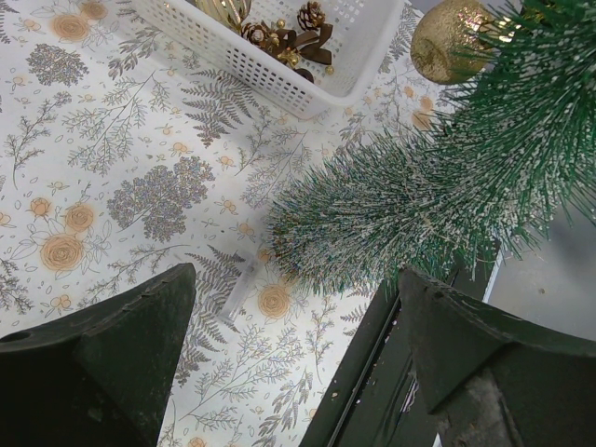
Prompt: To hide the tree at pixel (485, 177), which half of the photo should you cover, the right or left? Answer in JSON.
Response: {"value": "right"}

Prompt: Gripper shoves the tree sideways, camera view: which way does it go, right or left? Answer in JSON.
Response: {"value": "right"}

